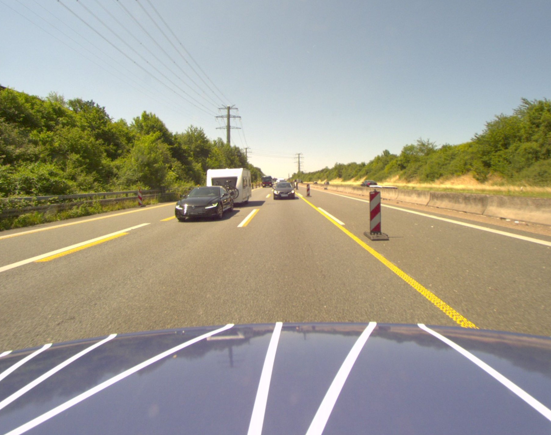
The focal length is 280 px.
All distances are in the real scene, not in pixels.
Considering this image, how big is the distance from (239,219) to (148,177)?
18.4 m

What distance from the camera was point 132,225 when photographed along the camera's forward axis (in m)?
11.8

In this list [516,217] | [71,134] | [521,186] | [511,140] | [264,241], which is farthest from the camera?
[511,140]

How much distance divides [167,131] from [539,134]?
51.8 meters

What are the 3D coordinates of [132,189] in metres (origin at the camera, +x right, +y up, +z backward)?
(-11.41, 2.31, -22.08)

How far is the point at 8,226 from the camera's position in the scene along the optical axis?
36.6 ft

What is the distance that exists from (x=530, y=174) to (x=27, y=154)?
1824 inches

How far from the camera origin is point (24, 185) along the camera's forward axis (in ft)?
44.4

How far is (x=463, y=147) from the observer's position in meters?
47.9

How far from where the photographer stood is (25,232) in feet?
35.9

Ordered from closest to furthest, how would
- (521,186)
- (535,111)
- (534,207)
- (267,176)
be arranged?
(534,207) → (521,186) → (535,111) → (267,176)

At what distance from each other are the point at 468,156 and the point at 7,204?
2218 inches

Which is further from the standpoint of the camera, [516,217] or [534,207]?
[516,217]

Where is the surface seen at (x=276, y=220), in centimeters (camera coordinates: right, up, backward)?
(5, -10, -1159)

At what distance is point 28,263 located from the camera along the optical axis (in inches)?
254

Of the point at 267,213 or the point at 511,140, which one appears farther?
the point at 511,140

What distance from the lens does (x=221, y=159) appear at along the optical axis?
207 ft

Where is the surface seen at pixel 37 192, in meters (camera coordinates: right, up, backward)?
(-11.94, 1.32, -14.01)

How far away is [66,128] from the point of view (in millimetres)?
20225

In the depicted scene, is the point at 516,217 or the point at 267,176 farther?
the point at 267,176

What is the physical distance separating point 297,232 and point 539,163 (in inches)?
1498

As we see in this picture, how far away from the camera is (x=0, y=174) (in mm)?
12664

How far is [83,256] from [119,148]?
1026 inches
